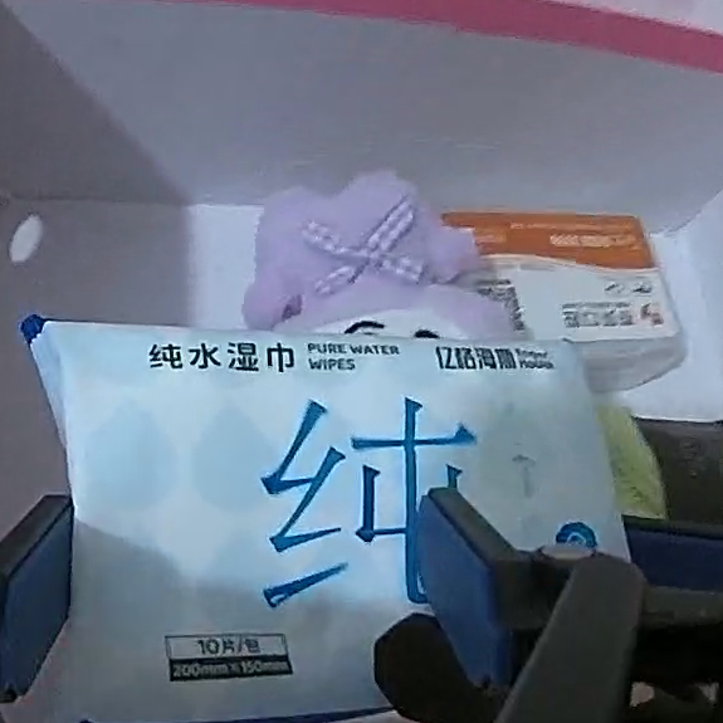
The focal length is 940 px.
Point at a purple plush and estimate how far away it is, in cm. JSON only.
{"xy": [356, 260], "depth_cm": 24.1}
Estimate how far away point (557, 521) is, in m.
0.161
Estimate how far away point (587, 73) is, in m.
0.260
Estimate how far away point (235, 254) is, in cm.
30.4
